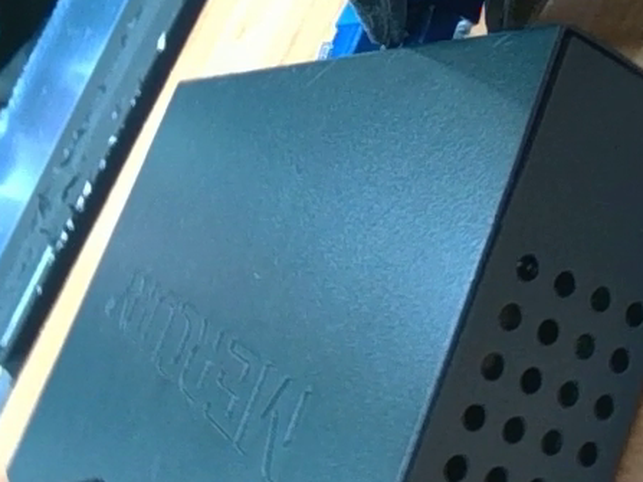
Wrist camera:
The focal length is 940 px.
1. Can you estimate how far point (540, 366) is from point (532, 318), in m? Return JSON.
{"result_m": 0.005}
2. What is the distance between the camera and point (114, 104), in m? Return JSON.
{"result_m": 0.439}
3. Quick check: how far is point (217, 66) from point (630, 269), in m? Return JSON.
{"result_m": 0.238}
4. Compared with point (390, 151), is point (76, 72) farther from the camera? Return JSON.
{"result": true}
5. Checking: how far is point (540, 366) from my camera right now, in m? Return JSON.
{"result_m": 0.092}
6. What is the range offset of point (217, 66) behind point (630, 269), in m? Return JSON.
{"result_m": 0.220}
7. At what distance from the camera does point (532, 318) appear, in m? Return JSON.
{"result_m": 0.092}
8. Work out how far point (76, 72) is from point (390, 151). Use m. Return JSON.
{"result_m": 0.493}
